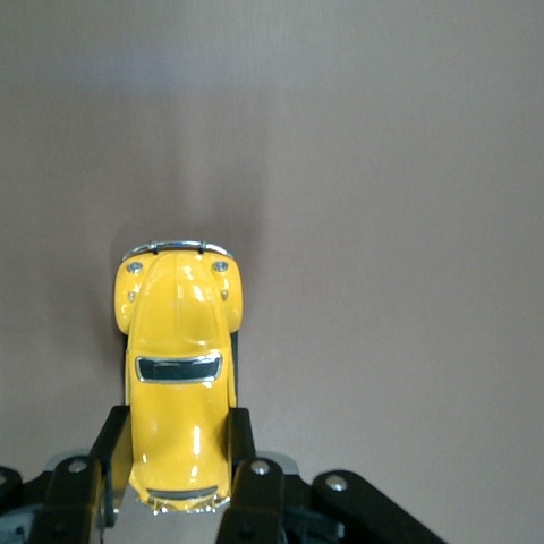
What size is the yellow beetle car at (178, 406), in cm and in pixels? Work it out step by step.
Physical span ≈ 9.6 cm
Edge pixels: (178, 241), (178, 510)
Span in the image = 510 - 241 = 269 px
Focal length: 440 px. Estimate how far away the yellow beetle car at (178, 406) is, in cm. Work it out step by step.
Distance = focal length · physical span / span in the image = 440 · 9.6 / 269 = 15.7 cm
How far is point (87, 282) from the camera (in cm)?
16.7
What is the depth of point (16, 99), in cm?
15.3
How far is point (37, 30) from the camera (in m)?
0.15
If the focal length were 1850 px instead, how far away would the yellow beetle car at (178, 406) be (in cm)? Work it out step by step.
Distance = focal length · physical span / span in the image = 1850 · 9.6 / 269 = 66.0 cm
